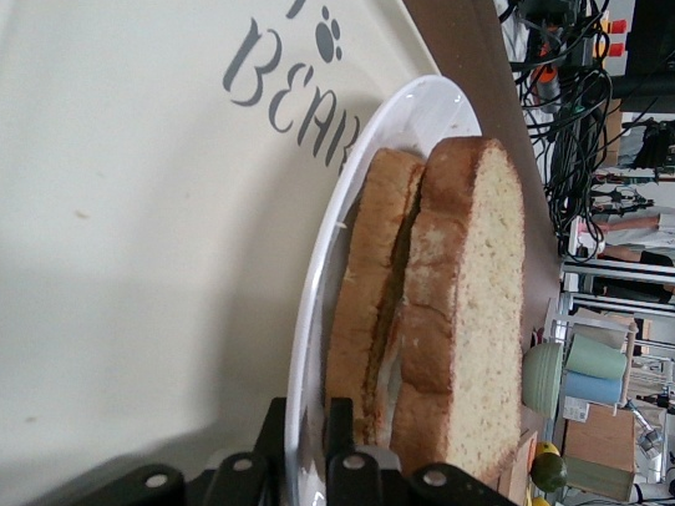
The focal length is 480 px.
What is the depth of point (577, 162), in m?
0.989
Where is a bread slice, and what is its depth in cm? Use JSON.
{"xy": [371, 287], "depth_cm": 16.2}
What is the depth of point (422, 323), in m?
0.154
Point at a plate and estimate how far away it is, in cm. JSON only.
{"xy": [430, 110], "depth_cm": 20.0}
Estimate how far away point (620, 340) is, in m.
1.015
